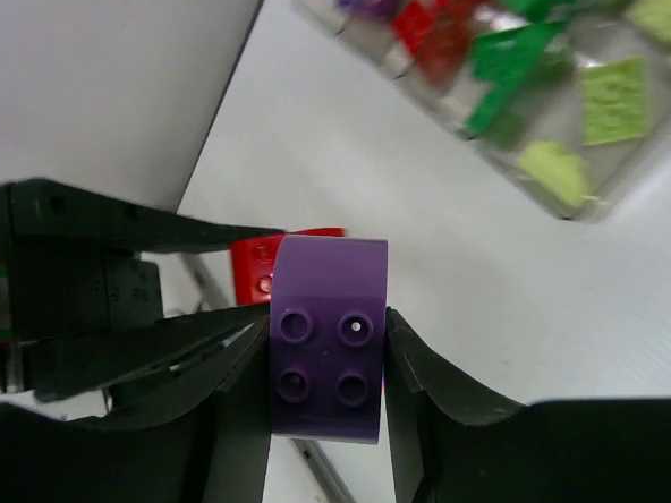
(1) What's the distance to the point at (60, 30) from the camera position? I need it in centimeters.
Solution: Approximately 50.2 centimeters.
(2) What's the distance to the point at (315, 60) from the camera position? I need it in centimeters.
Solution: Approximately 46.5 centimeters.
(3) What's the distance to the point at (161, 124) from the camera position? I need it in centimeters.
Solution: Approximately 64.9 centimeters.
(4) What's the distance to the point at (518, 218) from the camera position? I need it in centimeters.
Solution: Approximately 32.3 centimeters.
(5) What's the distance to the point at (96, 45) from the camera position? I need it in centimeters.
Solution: Approximately 53.3 centimeters.
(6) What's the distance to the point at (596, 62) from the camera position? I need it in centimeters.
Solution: Approximately 28.7 centimeters.
